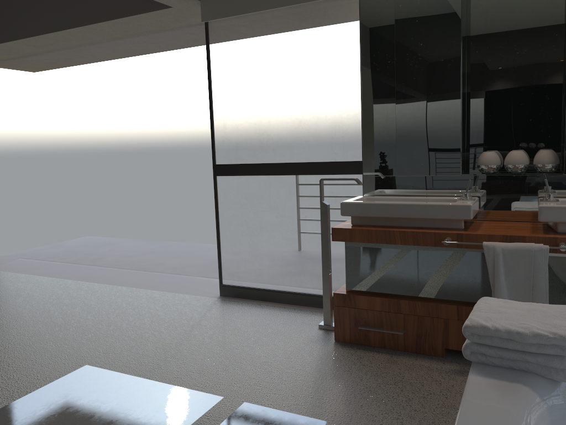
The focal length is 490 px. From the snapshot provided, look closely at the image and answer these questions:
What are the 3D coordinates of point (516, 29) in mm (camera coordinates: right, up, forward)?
(1411, 1078, 2962)

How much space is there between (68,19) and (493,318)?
4308 millimetres

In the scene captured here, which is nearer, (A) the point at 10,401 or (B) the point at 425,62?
(A) the point at 10,401

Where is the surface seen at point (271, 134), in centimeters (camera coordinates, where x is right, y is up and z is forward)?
(-16, 95, 642)

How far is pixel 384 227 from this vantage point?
9.37 ft

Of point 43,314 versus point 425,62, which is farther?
point 43,314

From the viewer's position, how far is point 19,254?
6.12m

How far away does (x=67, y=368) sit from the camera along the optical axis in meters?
2.78

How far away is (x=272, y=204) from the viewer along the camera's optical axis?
20.8ft

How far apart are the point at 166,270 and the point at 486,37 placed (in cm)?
356

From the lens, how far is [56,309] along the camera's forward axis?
3.87 m

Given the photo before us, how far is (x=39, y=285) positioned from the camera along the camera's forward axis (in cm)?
462

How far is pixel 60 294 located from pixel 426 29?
11.8ft

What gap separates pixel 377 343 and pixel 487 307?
133 centimetres

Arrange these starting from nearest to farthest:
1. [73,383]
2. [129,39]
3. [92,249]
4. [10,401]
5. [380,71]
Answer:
1. [10,401]
2. [73,383]
3. [380,71]
4. [129,39]
5. [92,249]

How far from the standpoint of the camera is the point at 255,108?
6.49 m

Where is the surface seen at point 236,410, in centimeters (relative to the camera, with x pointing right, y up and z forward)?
(-21, -93, 225)

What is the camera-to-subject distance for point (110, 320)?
11.7 ft

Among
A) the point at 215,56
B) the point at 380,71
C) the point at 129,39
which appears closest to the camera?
the point at 380,71

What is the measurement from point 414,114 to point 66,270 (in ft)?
12.9

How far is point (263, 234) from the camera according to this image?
21.2ft

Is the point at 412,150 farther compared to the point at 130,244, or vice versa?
the point at 130,244

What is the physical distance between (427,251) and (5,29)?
177 inches
